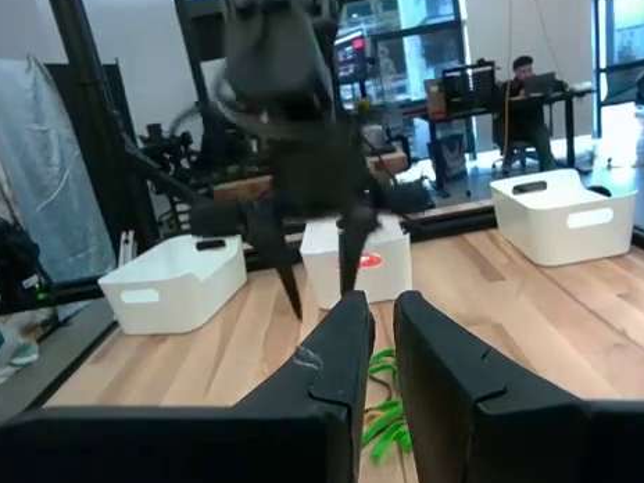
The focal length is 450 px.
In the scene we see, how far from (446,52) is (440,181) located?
111.1 cm

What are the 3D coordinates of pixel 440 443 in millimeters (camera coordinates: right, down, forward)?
(19, 33, 73)

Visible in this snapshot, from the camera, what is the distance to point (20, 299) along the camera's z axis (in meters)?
0.71

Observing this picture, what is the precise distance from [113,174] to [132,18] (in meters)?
3.26

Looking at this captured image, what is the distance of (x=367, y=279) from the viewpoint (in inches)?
22.08

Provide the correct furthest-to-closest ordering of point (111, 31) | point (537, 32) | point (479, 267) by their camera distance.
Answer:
point (537, 32), point (111, 31), point (479, 267)

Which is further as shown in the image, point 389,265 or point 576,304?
point 389,265

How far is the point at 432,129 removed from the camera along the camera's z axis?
356.5cm

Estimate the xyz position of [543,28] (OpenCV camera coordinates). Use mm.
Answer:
(1869, -1797, 3692)

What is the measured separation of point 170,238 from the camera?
0.79 meters

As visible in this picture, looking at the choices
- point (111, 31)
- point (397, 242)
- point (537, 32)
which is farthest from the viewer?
point (537, 32)

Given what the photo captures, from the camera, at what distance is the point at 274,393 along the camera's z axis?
6.2cm

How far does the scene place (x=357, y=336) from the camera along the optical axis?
80 mm

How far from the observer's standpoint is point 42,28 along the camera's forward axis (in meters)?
2.97

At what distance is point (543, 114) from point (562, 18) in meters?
1.00

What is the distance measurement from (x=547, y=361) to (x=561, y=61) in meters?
4.17

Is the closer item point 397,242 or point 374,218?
point 374,218

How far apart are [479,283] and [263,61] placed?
40.7 centimetres

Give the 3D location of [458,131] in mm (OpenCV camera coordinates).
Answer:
(1123, -904, 3649)

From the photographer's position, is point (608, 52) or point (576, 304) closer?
point (576, 304)

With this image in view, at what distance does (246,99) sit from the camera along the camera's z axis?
28.0 centimetres

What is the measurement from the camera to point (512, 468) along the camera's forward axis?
0.05m

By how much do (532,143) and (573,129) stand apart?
65.6 centimetres
